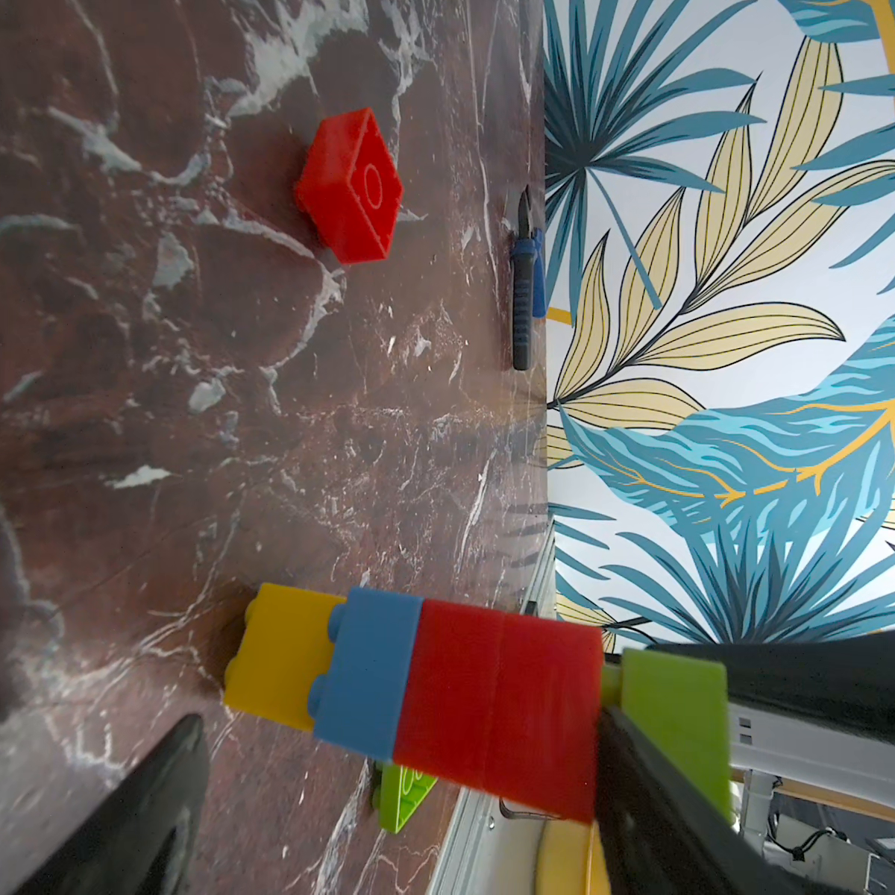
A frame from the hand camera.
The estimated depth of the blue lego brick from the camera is 10.9 cm.
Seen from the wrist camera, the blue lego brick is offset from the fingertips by 0.9 cm left.
